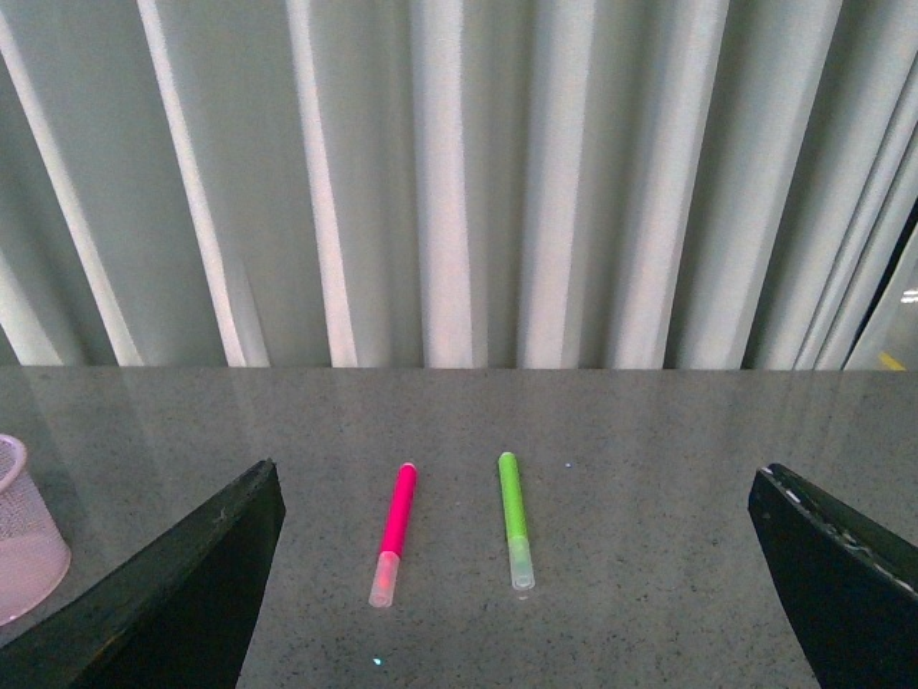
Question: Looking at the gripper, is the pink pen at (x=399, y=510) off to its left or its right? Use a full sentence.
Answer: Horizontally, the pink pen at (x=399, y=510) is offset from the gripper to the left.

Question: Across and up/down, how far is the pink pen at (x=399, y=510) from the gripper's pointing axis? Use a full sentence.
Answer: In the tool frame, pointing the fingers straight at the pink pen at (x=399, y=510) calls for a shift of 5.7 centimetres to the left and 26.7 centimetres down.

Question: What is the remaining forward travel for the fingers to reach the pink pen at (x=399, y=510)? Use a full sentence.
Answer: The along-axis distance from the fingertips to the pink pen at (x=399, y=510) works out to 25.4 centimetres.

